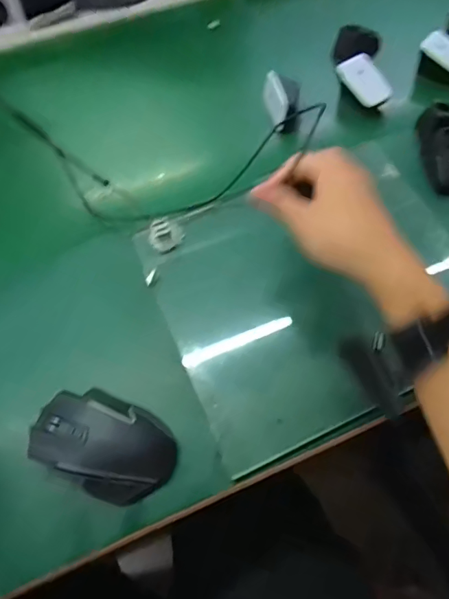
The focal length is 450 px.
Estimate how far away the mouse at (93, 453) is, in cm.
38.3
